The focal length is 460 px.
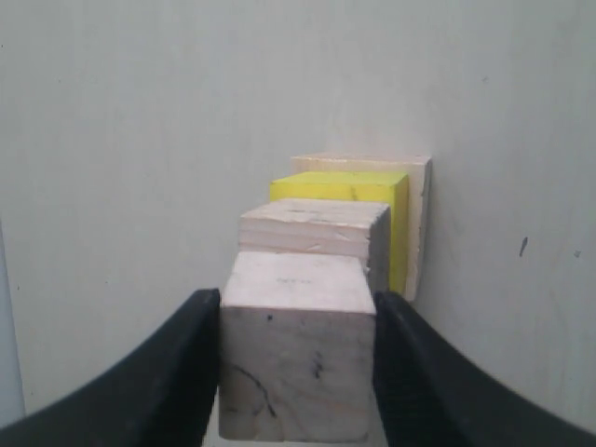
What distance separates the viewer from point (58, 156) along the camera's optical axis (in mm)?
432

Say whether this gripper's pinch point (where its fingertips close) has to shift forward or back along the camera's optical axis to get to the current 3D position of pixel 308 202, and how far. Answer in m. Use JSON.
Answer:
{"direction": "forward", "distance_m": 0.079}

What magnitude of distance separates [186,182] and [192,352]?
31.2 cm

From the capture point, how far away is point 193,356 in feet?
0.298

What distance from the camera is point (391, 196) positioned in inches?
7.86

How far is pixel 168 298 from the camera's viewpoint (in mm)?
416

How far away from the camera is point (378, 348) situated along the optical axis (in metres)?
0.111

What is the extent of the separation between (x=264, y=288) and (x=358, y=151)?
0.234 metres

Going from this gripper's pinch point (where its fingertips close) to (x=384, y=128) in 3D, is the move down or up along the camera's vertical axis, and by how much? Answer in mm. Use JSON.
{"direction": "up", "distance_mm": 85}

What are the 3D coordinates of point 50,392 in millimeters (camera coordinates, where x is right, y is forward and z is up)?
(-256, 484, -198)

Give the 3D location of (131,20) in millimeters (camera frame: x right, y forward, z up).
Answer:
(-136, 383, 151)

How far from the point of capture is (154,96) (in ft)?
1.270

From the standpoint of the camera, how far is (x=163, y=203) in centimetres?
40.1

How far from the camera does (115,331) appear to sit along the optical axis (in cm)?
44.2

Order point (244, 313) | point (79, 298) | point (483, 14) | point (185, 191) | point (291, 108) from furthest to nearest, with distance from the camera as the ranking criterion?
point (79, 298)
point (185, 191)
point (291, 108)
point (483, 14)
point (244, 313)

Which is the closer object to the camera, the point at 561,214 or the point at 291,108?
the point at 561,214

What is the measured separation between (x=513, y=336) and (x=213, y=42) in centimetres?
31.1

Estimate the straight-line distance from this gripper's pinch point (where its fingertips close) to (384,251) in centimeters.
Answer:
7.6

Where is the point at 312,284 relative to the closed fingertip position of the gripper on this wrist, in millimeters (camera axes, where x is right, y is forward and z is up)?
(3, 2, 10)

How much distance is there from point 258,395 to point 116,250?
39.0cm

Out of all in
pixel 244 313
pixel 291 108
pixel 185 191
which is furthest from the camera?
pixel 185 191

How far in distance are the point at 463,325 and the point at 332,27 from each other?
234mm

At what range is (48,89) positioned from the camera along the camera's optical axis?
422 millimetres

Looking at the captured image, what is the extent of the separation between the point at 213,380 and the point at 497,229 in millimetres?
263

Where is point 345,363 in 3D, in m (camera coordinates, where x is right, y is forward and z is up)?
(0.009, 0.082, -0.029)

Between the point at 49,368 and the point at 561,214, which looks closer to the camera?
the point at 561,214

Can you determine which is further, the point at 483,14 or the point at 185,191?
the point at 185,191
